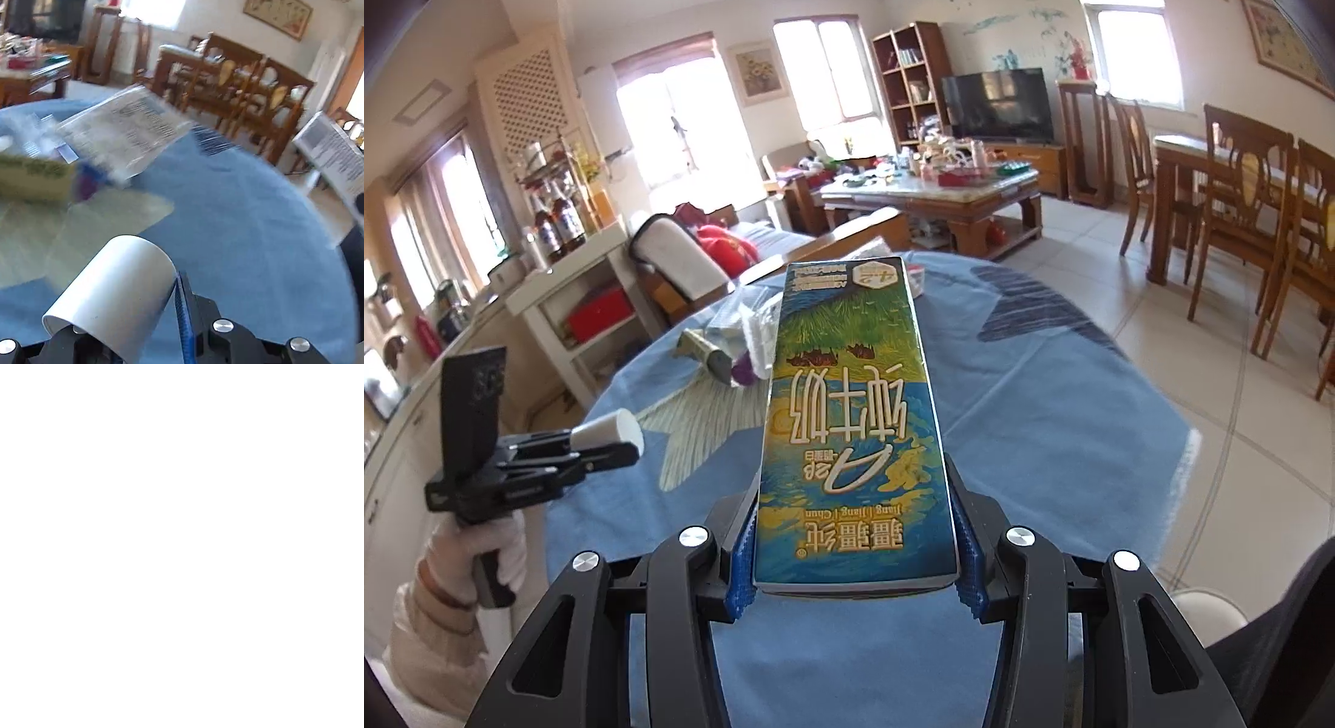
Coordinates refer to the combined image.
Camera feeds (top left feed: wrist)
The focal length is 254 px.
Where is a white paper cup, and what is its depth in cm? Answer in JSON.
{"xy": [114, 292], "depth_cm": 8.5}
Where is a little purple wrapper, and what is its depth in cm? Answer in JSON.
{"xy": [87, 189], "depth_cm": 23.1}
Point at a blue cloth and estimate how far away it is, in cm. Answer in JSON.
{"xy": [241, 255], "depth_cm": 23.1}
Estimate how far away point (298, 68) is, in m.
2.967
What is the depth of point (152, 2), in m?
2.725
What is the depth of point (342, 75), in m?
2.654
